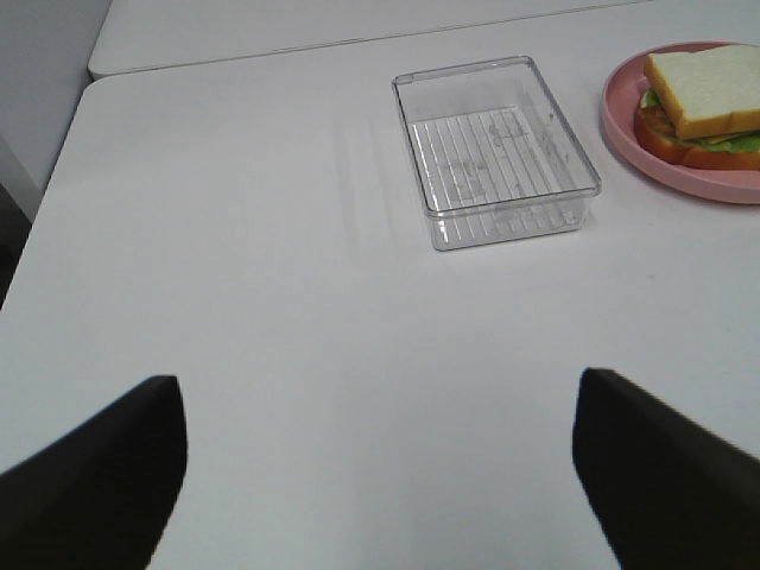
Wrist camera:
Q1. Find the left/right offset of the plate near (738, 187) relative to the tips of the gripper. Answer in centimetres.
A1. 28 cm right

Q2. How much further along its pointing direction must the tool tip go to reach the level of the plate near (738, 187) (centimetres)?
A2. 34 cm

